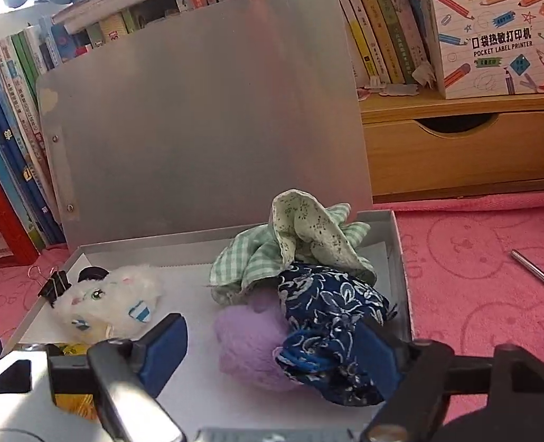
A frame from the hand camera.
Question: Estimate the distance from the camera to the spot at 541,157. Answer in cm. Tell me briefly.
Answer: 30.0 cm or so.

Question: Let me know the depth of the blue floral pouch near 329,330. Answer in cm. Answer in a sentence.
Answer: It's 19.2 cm away.

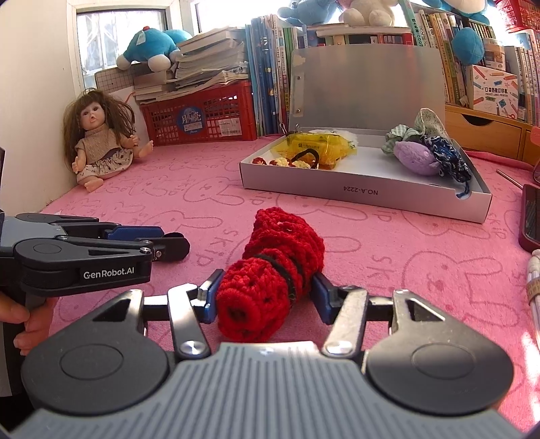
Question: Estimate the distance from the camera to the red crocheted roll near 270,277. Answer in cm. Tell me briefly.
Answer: 11.3 cm or so.

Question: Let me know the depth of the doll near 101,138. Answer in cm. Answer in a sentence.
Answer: It's 48.7 cm away.

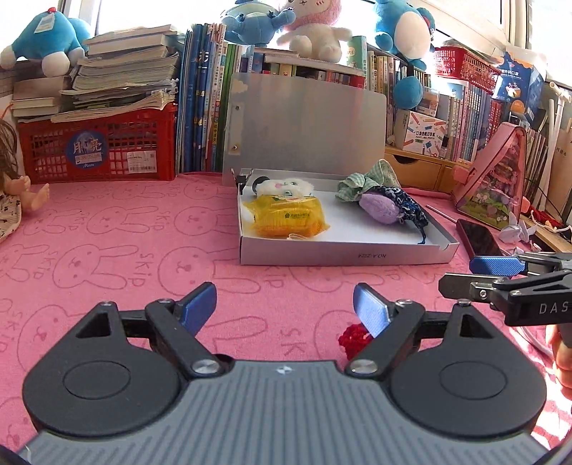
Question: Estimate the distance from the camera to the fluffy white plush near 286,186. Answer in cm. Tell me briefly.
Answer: 38.8 cm or so.

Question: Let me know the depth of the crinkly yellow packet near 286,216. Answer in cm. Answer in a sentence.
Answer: It's 31.4 cm away.

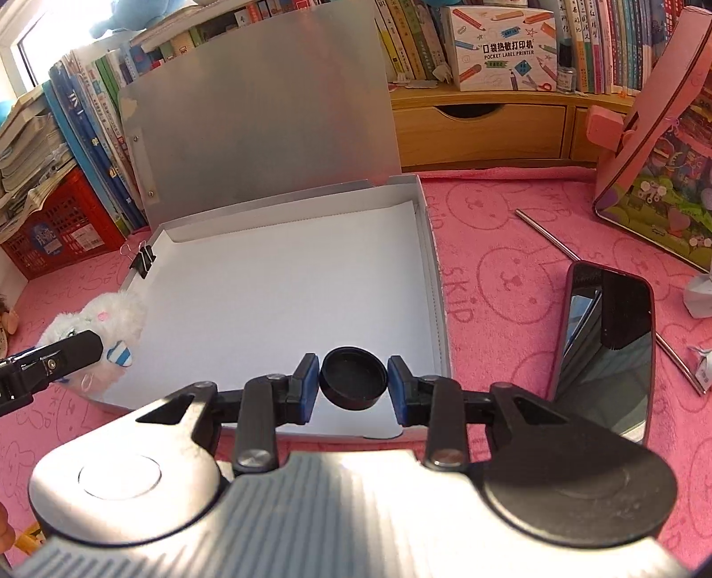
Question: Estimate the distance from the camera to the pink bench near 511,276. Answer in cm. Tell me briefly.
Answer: 24.3 cm or so.

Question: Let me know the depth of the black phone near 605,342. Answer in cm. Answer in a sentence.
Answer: It's 17.0 cm away.

